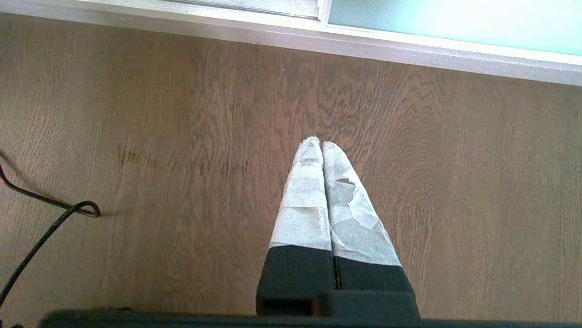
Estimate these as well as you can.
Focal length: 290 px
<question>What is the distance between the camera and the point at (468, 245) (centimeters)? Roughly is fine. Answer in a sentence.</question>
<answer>In camera coordinates, the point at (468, 245) has a depth of 58 centimeters.</answer>
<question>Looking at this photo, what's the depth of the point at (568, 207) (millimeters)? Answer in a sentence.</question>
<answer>From the lens, the point at (568, 207) is about 588 millimeters away.</answer>
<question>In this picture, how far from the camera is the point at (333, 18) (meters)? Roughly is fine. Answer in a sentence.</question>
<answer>The estimated depth of the point at (333, 18) from the camera is 0.50 meters.</answer>
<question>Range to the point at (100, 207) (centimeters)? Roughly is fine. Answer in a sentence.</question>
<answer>The point at (100, 207) sits 58 centimeters from the camera.</answer>
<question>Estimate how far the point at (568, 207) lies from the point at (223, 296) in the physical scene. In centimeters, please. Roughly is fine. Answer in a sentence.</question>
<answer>The distance separating the point at (223, 296) and the point at (568, 207) is roughly 72 centimeters.</answer>
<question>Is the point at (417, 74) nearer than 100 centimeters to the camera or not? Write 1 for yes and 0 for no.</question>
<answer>1</answer>
